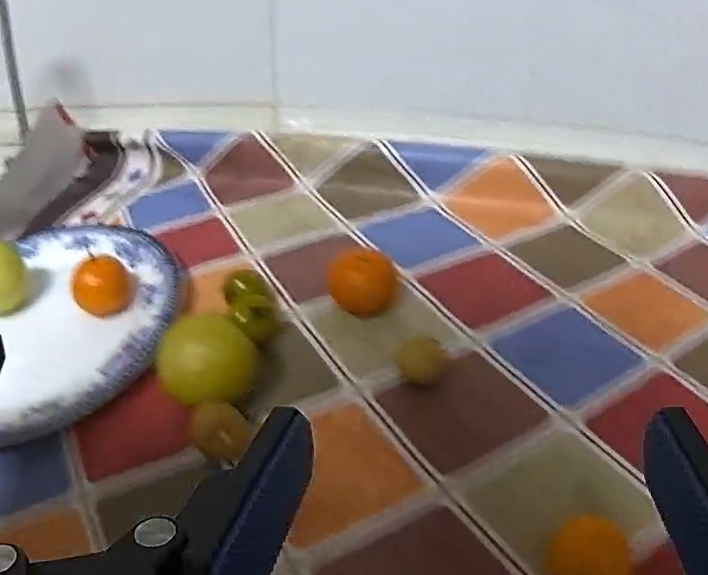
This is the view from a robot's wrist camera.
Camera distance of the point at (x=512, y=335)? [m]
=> About 0.338 m
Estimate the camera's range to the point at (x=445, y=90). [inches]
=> About 18.2 in
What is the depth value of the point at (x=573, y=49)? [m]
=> About 0.415 m
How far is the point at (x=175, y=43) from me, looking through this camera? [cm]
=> About 48.9 cm
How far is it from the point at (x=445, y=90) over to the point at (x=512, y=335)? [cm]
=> About 22.9 cm
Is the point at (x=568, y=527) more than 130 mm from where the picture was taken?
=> Yes
